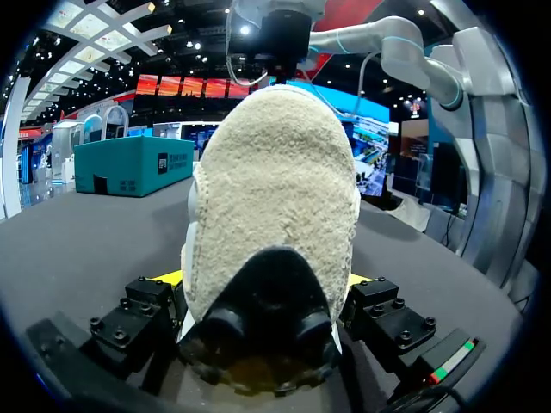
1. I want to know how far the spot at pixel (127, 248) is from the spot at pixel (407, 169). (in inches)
209
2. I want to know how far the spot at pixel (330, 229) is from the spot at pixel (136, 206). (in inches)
14
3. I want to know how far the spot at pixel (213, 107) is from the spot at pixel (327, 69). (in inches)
149
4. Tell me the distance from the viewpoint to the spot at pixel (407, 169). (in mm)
3730
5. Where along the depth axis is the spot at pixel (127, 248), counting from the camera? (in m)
0.16
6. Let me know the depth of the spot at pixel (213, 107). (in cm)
492
